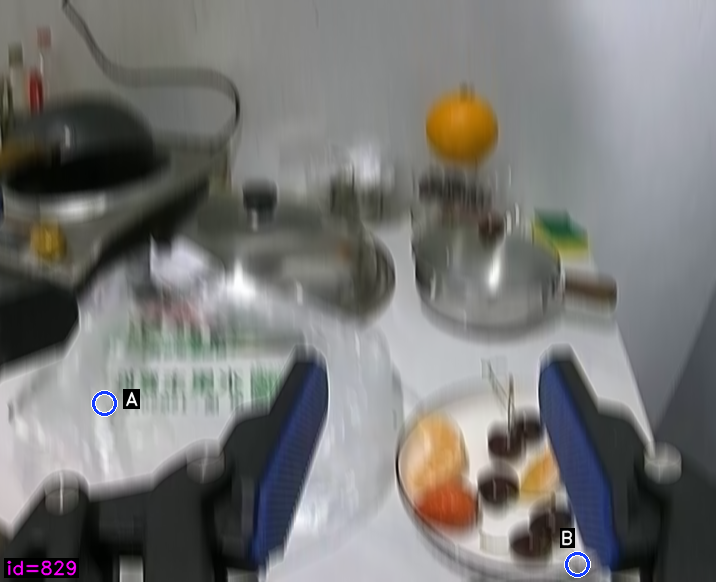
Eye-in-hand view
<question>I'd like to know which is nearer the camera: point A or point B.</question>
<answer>point B</answer>
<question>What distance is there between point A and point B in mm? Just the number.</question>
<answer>379</answer>
